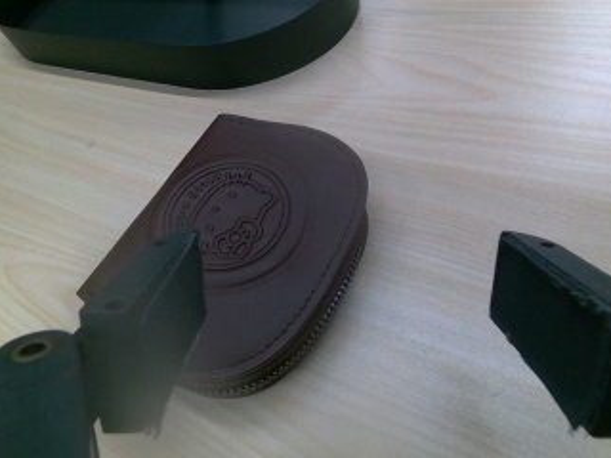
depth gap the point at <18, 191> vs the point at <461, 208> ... 59 millimeters
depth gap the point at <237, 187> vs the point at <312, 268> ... 23 millimeters
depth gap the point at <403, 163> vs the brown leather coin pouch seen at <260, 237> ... 42 millimeters
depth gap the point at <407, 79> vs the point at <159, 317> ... 150 millimeters
